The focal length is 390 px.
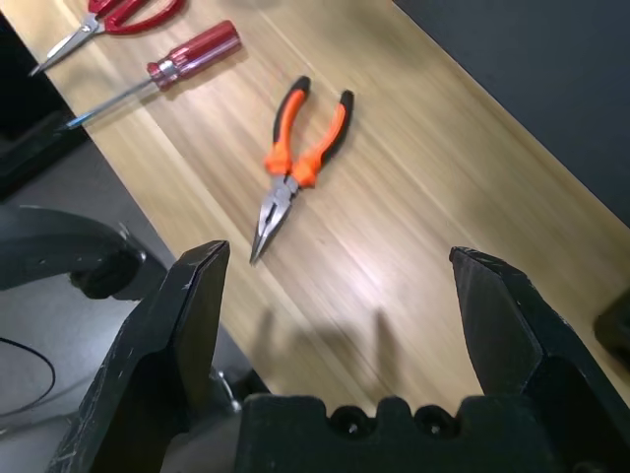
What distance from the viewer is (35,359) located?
0.927 metres

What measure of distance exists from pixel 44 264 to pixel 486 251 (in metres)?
0.460

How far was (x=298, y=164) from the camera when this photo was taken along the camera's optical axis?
307 mm

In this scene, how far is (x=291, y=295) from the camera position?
0.300 metres

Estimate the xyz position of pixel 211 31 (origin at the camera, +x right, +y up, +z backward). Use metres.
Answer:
(-0.083, 0.181, -0.340)

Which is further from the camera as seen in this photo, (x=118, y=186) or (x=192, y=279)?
(x=118, y=186)

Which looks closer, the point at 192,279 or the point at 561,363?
the point at 561,363

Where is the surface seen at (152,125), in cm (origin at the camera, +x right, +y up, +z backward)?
(-13.5, 9.8, -34.1)

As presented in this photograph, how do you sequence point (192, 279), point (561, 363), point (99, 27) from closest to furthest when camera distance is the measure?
point (561, 363) < point (192, 279) < point (99, 27)

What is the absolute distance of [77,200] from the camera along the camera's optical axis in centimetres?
101.1

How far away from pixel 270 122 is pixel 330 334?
7.23 inches

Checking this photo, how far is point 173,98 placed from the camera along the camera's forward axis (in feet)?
1.138

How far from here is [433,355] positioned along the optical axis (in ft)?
0.942

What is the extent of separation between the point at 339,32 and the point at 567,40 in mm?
185

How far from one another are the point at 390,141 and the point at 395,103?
3.5cm

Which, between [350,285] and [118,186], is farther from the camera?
[118,186]

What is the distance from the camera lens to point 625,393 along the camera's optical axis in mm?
271

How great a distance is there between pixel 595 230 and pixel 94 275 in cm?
57.2

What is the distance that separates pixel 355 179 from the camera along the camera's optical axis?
31.8cm

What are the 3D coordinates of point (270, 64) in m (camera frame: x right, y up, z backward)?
(-0.032, 0.155, -0.349)

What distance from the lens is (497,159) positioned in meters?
0.314

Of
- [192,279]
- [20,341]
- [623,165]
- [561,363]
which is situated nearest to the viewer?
[561,363]

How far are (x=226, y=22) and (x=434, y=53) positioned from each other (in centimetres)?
18.5
